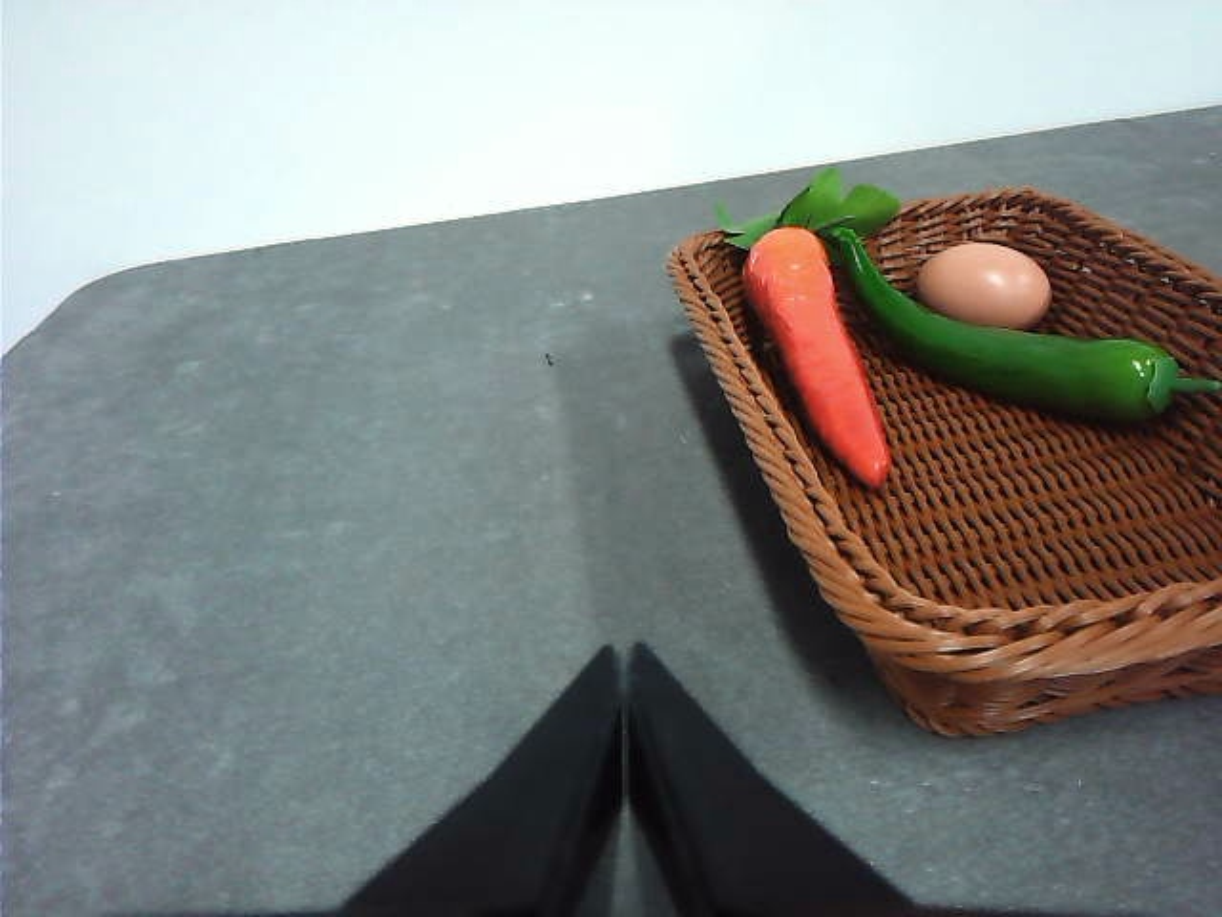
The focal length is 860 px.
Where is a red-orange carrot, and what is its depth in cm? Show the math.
Pixel: (820, 346)
Edge pixels: (785, 371), (853, 348)
Size in pixels = sqrt((853 - 785)**2 + (371 - 348)**2) = 72 px
Real size ~ 2.9 cm
Distance from the camera = focal length * real size / size in pixels = 860 * 2.9 / 72 = 34.6 cm
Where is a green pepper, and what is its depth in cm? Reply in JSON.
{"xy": [1001, 358], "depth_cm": 35.9}
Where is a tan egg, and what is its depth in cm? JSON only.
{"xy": [982, 283], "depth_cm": 39.4}
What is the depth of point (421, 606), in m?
0.318
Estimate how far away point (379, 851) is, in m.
0.237
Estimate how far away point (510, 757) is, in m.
0.090
